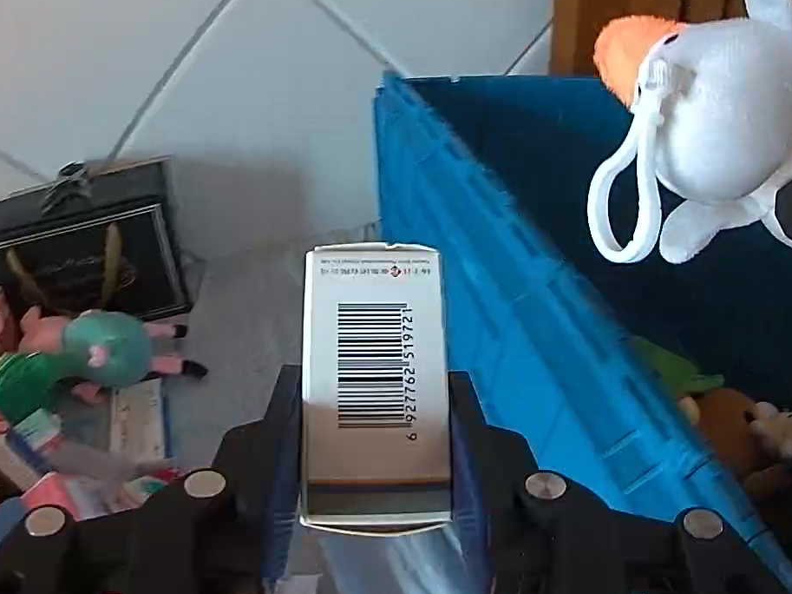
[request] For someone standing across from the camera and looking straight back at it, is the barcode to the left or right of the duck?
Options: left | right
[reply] right
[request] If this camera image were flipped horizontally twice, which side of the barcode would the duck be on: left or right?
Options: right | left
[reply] right
